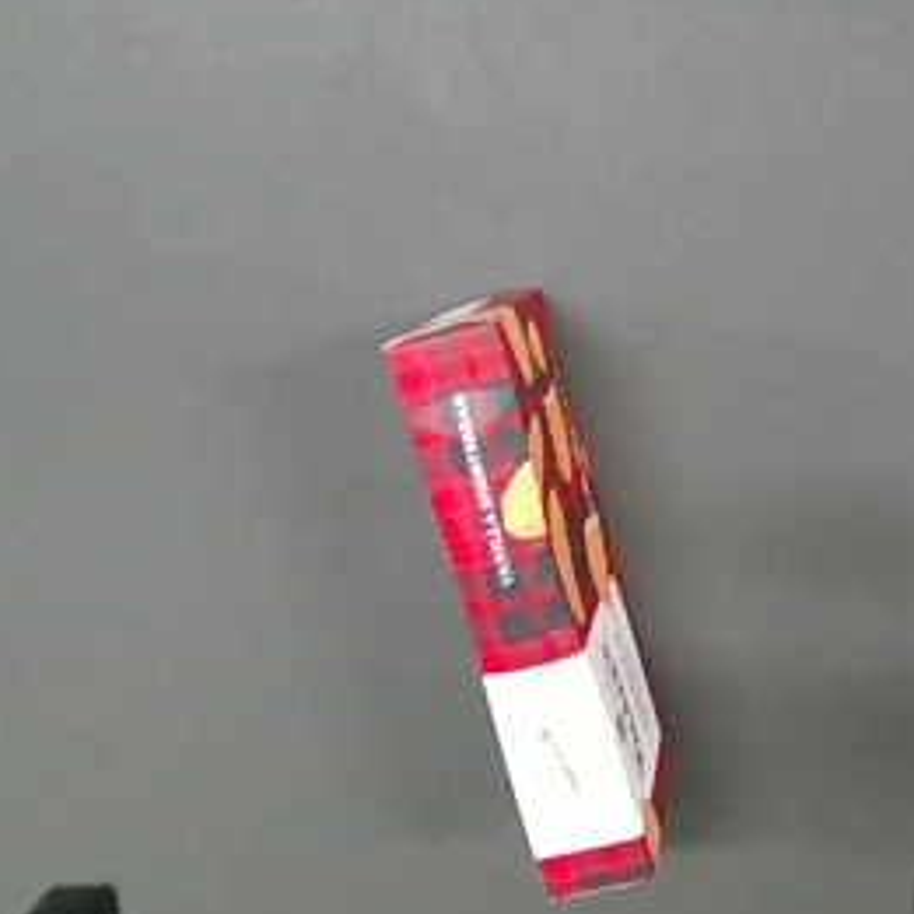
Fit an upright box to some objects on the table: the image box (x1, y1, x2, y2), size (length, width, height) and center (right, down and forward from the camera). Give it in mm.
1. red plaid cookie box: [385, 287, 669, 896], [213, 49, 102], [36, 44, 524] mm

